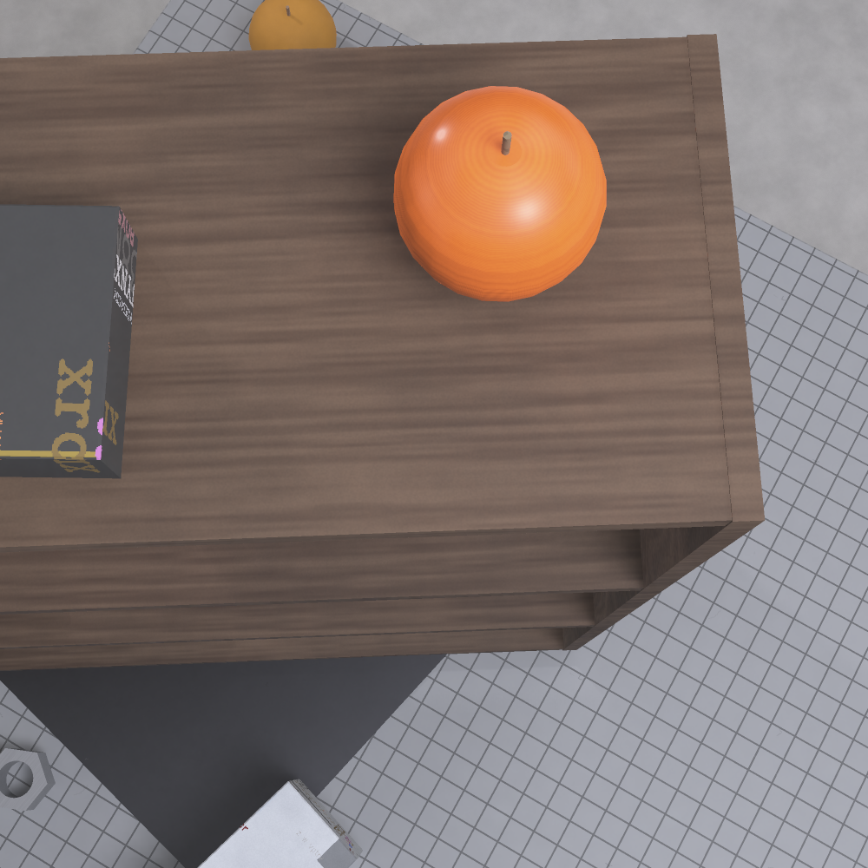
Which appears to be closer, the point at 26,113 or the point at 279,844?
the point at 26,113

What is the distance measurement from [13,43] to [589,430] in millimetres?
1721

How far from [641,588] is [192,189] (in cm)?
27.2

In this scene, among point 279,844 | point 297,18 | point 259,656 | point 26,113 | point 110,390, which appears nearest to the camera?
point 110,390

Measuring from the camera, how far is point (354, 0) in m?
1.929

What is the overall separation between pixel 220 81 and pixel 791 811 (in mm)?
674

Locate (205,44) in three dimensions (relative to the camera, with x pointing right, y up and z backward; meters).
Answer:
(-0.182, 0.309, -1.042)

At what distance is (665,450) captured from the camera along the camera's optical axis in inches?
16.63

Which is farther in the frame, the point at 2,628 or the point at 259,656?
the point at 259,656

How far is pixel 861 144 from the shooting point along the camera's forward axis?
188.0cm

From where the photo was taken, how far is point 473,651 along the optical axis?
36.24 inches

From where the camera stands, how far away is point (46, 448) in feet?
1.284

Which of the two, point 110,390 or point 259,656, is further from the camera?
point 259,656

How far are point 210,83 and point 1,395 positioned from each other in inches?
5.27

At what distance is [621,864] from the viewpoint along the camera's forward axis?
2.943 feet

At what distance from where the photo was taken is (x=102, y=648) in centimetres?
91.9

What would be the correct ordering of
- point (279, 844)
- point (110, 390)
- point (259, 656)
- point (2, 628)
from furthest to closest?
point (259, 656) → point (279, 844) → point (2, 628) → point (110, 390)

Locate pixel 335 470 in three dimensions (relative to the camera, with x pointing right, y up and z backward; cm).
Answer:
(-3.2, -1.2, -42.0)

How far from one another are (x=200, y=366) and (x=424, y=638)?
0.526 meters

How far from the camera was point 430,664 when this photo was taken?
3.041ft

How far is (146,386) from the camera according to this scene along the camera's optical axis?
0.426 m

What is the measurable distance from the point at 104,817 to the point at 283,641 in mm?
170

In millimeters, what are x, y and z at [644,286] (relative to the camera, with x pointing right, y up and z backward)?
(70, 49, -435)
